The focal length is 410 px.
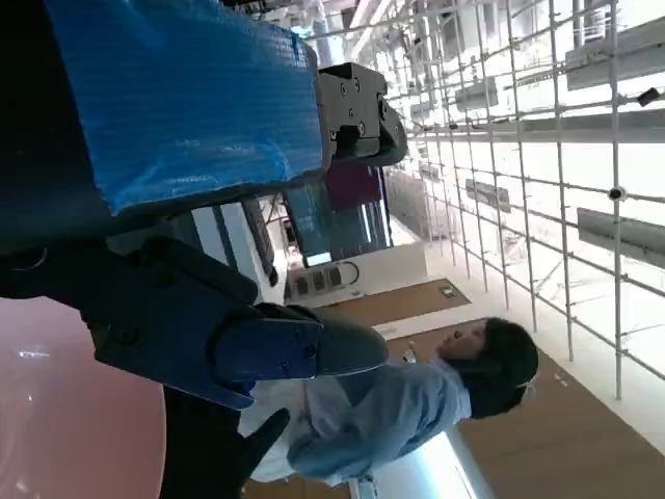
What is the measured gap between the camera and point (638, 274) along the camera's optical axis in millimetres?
2711

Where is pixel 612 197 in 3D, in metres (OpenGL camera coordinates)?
(1.889, 0.371, -2.710)

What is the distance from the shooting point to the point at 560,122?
9.994 ft

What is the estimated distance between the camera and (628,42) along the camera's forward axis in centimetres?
232.4

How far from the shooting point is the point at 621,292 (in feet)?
9.389

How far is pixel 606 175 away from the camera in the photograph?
2.788 m

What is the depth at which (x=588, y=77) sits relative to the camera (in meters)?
2.680

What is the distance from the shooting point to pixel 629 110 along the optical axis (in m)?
2.480

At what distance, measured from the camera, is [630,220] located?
104.70 inches

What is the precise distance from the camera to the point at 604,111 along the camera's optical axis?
2.663 metres

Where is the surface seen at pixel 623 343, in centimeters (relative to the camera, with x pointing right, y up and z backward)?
(212.6, -66.4, -293.0)
